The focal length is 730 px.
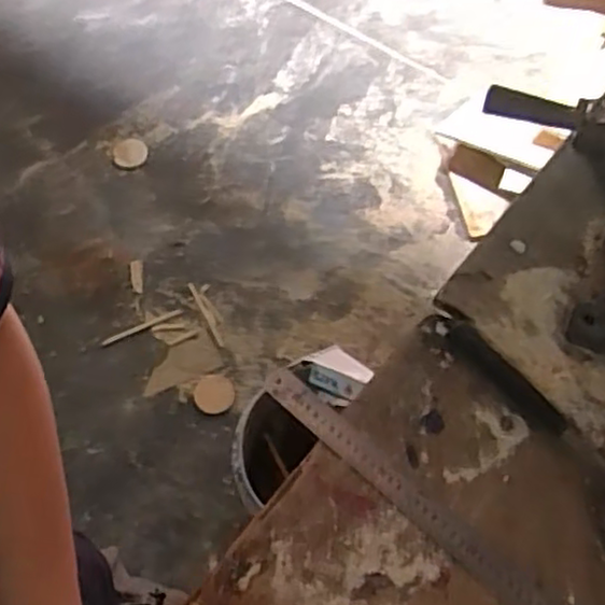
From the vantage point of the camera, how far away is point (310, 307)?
1.554 m

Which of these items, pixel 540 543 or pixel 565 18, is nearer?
pixel 540 543

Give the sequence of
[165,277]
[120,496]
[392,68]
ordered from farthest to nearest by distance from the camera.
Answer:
[392,68]
[165,277]
[120,496]

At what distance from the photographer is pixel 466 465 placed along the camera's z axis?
0.658 meters

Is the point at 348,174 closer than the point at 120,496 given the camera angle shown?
No

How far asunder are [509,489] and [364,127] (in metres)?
1.246

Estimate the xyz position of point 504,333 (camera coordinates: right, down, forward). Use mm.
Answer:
(189, 32, 719)

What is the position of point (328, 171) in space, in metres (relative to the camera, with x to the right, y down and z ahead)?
(0.054, -0.291, 1.728)

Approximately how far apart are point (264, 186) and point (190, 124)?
24.4cm

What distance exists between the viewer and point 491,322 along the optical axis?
72.2 centimetres

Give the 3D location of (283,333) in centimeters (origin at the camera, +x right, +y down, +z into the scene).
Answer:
(-4.2, 6.7, 154.4)

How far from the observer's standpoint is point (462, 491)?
646 mm

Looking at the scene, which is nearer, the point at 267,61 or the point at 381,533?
the point at 381,533

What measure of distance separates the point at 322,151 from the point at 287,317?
43.4 centimetres

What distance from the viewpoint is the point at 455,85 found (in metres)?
1.807

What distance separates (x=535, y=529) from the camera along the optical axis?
0.633 m

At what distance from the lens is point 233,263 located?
5.292ft

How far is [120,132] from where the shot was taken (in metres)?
1.750

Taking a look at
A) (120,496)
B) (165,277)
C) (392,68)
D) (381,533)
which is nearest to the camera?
(381,533)

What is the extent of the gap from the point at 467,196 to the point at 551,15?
0.501 m

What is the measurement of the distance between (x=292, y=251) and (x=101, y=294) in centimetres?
43.0

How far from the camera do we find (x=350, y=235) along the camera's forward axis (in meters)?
1.656

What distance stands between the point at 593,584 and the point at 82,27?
175.8 centimetres
